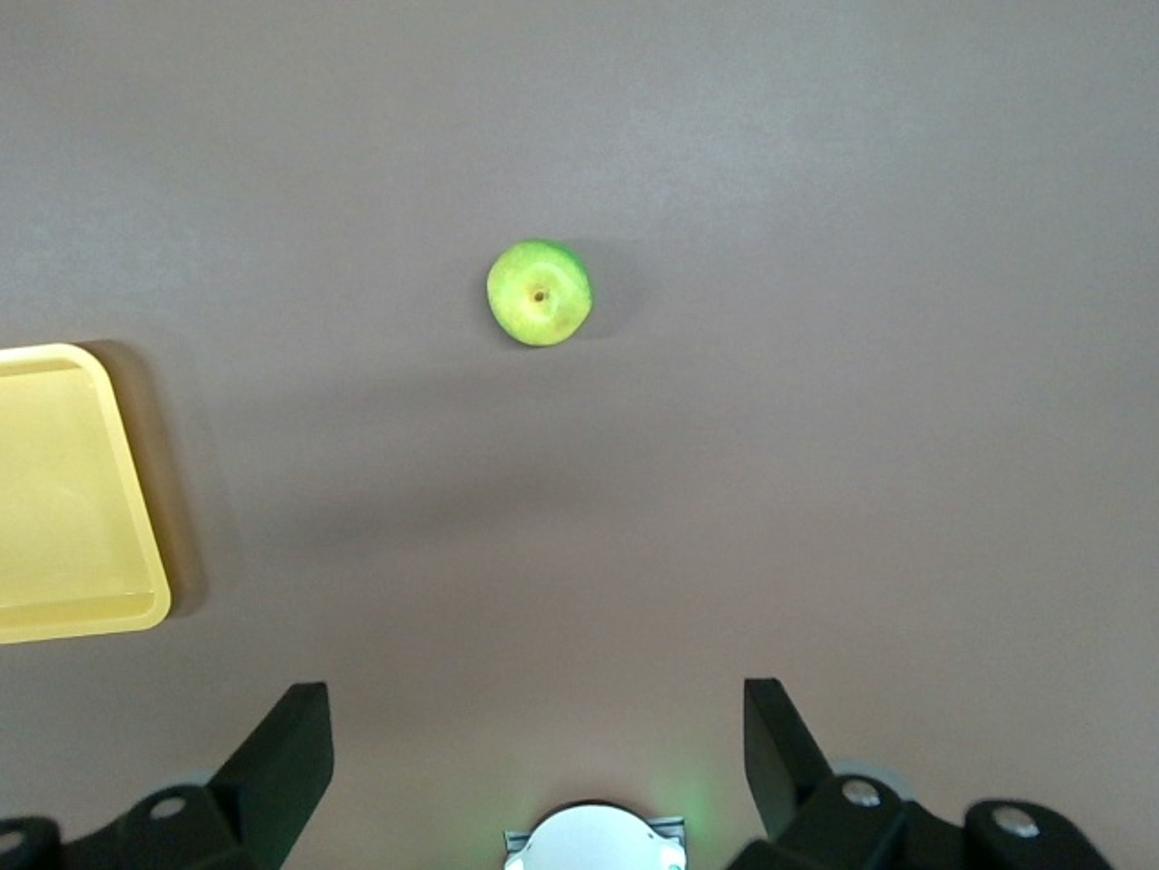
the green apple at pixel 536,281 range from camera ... 51.7 centimetres
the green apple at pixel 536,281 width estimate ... 7.8 centimetres
